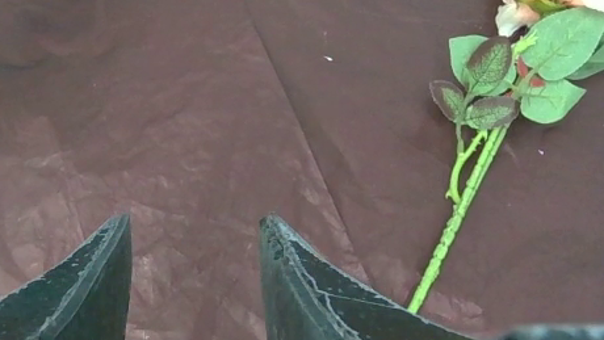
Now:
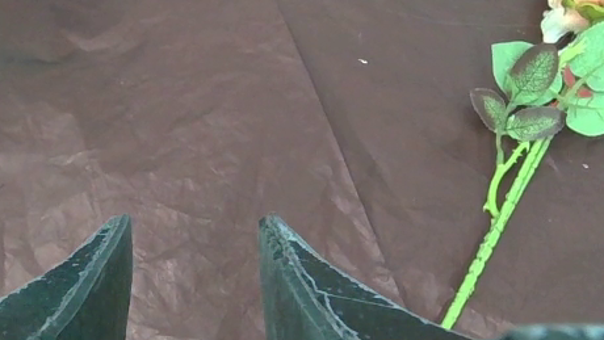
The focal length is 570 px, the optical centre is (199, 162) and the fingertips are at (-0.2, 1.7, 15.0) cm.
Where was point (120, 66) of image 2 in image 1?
[92, 69]
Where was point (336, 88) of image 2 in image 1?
[303, 85]
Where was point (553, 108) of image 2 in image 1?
[508, 97]
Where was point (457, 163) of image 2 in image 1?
[420, 153]
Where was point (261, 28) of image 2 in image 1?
[229, 29]
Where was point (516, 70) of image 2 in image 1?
[472, 62]
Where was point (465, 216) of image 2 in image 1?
[429, 203]
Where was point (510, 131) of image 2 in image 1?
[468, 121]
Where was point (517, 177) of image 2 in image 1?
[477, 165]
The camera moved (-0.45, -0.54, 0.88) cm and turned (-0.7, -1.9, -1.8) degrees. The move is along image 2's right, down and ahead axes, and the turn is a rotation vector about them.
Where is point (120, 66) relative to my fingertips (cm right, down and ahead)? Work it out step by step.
Match in image 1: (92, 69)
Lens distortion: small
With the camera's turn undone = (92, 69) rotated by (0.7, 1.9, 1.8) degrees = (114, 59)
Parallax in y = 59 - 66 = -7 px, too small to triangulate
Depth ≈ 35.9 cm
Right of the camera = (x - centre x) * depth / focal length = (120 - 199) * 35.9 / 570 = -5.0 cm
Down from the camera = (y - centre y) * depth / focal length = (66 - 162) * 35.9 / 570 = -6.0 cm
Offset = (right, down, depth) - fingertips = (-5.0, -6.0, 35.9) - (-0.2, 1.7, 15.0) = (-4.8, -7.7, 20.9) cm
Between the fingers? no
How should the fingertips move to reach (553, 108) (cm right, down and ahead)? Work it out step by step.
Match in image 1: (508, 97)
Lens distortion: small
With the camera's turn undone = (508, 97) rotated by (0.7, 1.9, 1.8) degrees = (535, 99)
Parallax in x = 535 - 553 = -18 px
Pixels from centre = 535 - 199 = 336 px
Depth = (focal length * move right - pixels from centre * move ahead) / parallax = (570 * (-0.45) - 336 * 0.88) / (-18) = (-256.5 - 295.68) / (-18) = -552.18 / (-18) = 30.7 cm
Right of the camera ≈ 19.3 cm
Down from the camera ≈ -2.9 cm
Offset = (right, down, depth) - fingertips = (19.3, -2.9, 30.7) - (-0.2, 1.7, 15.0) = (19.5, -4.6, 15.7) cm
Between the fingers? no
